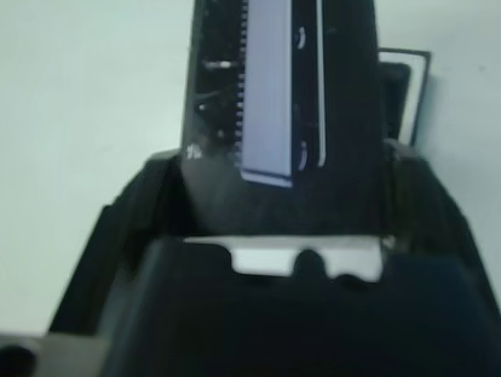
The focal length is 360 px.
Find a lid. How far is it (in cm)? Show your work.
Location: (283, 60)
Opposite edges: (189, 67), (376, 67)
Apparent span = 376 − 189 = 187 px
Real span ≈ 5.5 cm
Depth = focal length × real span / apparent span = 360 × 5.5 / 187 = 10.6 cm
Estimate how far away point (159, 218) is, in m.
0.084
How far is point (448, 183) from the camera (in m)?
0.220
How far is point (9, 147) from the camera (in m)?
0.309
